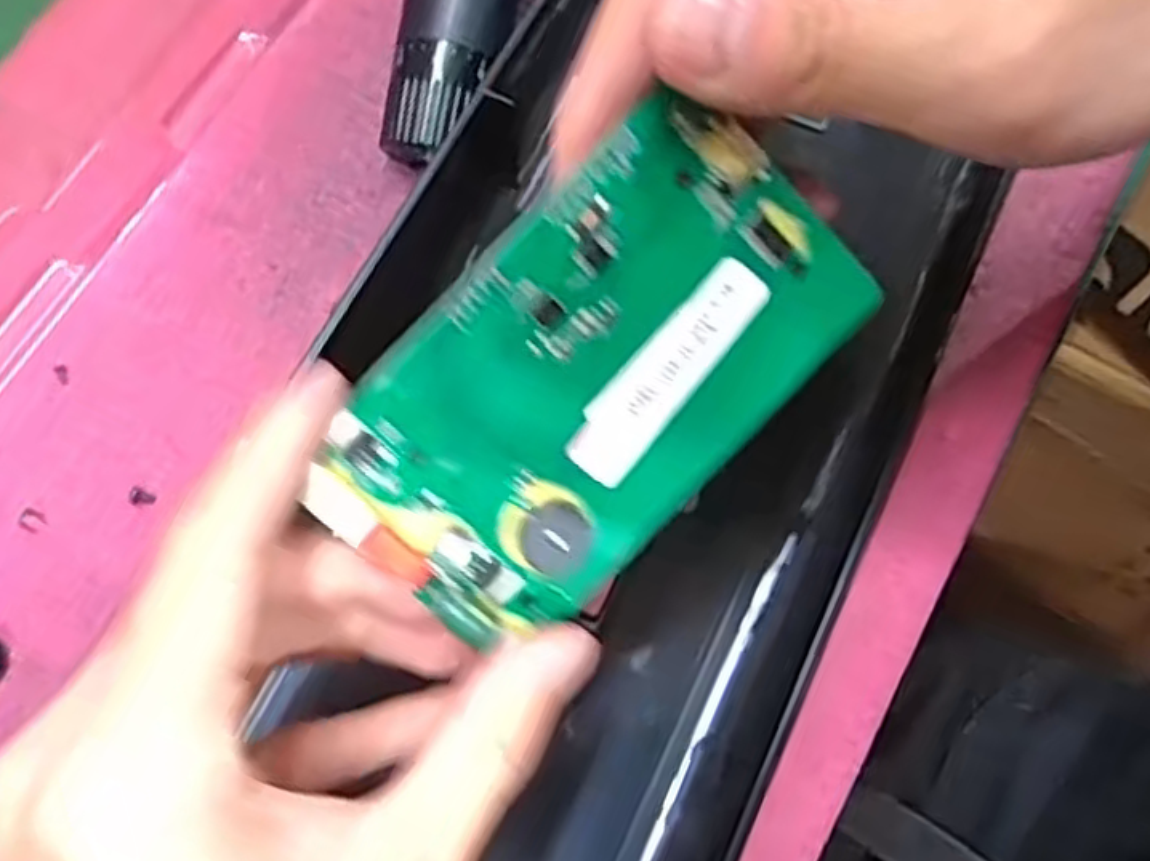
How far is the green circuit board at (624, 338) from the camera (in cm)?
18.7
